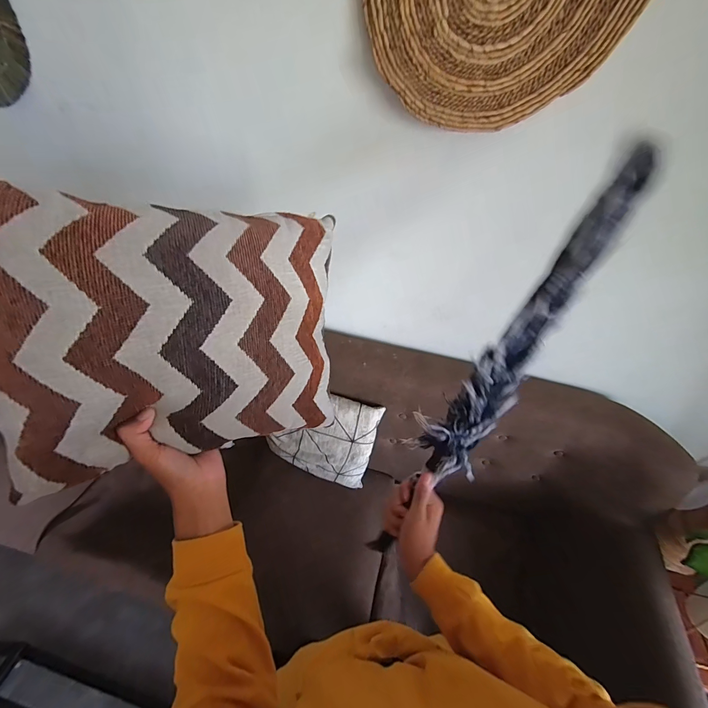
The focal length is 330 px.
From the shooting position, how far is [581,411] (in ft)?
2.756

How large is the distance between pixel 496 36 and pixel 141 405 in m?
0.653

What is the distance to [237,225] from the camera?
338 mm

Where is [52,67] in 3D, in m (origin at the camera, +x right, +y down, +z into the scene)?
(-0.596, -0.567, 0.645)

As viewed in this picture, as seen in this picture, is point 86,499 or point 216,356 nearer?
point 216,356

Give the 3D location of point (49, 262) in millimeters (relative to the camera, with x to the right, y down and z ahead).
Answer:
(-233, -70, 250)

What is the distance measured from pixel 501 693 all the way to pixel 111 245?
0.504m

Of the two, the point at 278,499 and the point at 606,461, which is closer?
the point at 606,461

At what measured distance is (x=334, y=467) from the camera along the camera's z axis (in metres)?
1.013

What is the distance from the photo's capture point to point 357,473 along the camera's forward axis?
3.393ft

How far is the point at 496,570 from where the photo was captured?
1021 mm

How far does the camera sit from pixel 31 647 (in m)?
1.106

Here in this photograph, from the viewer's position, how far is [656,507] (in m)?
0.784

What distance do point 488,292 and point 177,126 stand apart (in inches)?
29.40

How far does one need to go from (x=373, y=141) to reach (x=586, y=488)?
1.023 metres

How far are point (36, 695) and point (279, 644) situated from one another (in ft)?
3.071

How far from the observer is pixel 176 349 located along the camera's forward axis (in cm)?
29.4

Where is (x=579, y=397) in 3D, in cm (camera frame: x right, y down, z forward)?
(57.9, 11.2, 83.8)

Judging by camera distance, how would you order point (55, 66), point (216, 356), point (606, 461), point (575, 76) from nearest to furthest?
point (216, 356)
point (575, 76)
point (55, 66)
point (606, 461)

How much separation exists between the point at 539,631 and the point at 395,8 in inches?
55.93

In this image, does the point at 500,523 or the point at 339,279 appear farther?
the point at 500,523

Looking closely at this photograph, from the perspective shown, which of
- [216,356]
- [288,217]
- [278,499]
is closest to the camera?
[216,356]

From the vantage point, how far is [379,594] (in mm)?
925
